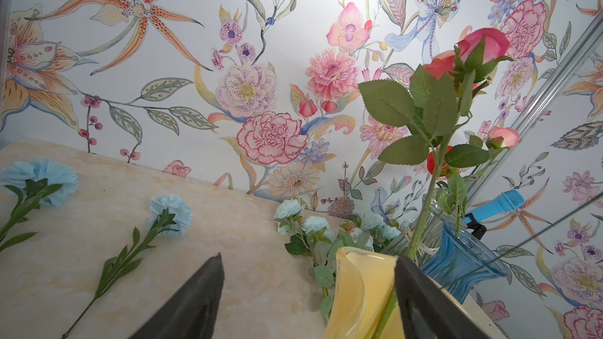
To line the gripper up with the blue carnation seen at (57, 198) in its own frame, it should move 34 centimetres left and 11 centimetres down.
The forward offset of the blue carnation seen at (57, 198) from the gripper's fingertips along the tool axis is 18 centimetres.
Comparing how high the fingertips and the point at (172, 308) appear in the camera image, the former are higher.
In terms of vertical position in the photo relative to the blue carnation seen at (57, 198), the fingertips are further down.
